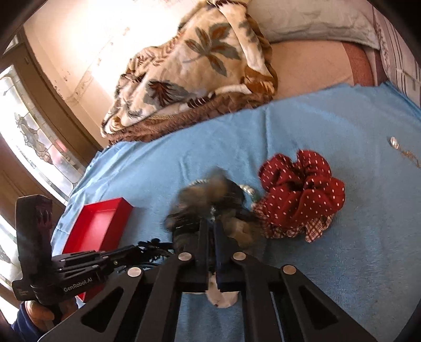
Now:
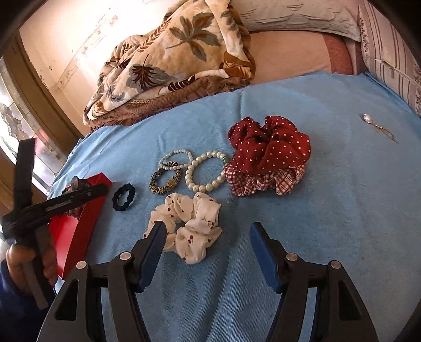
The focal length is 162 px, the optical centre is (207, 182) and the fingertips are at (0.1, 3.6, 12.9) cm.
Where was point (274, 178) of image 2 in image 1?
[305, 226]
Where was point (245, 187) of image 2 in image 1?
[274, 232]
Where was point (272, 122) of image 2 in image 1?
[304, 158]
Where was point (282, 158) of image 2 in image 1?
[315, 207]
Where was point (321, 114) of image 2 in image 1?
[350, 138]
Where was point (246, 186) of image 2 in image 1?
[276, 231]
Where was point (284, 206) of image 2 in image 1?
[312, 251]
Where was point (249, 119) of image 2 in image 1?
[281, 156]
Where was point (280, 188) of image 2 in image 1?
[310, 236]
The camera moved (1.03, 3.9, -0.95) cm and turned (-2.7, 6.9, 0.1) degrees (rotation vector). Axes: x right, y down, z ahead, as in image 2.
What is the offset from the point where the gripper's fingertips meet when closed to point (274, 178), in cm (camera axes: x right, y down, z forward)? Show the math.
Same point in image 1: (305, 226)
Lens distortion: too large to triangulate
Estimated depth ~ 15.1 cm
Right of the camera ~ 6.6 cm
Down from the camera ~ -0.4 cm
From the fingertips = (right, down, depth) - fingertips = (6.6, -0.4, 15.1) - (0.1, 3.6, 12.9) = (6.5, -4.0, 2.2) cm
If I closed now, would that point be between the fingertips? no
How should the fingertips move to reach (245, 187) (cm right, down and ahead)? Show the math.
Same point in image 1: (274, 232)
Lens distortion: too large to triangulate
Estimated depth ~ 17.4 cm
Right of the camera = (x - centre x) * depth / focal length = (245 - 207) * 17.4 / 162 = 4.1 cm
Down from the camera = (y - centre y) * depth / focal length = (187 - 182) * 17.4 / 162 = 0.5 cm
From the fingertips = (right, down, depth) - fingertips = (4.1, 0.5, 17.4) - (0.1, 3.6, 12.9) = (4.0, -3.1, 4.5) cm
If I closed now, would that point be between the fingertips? no
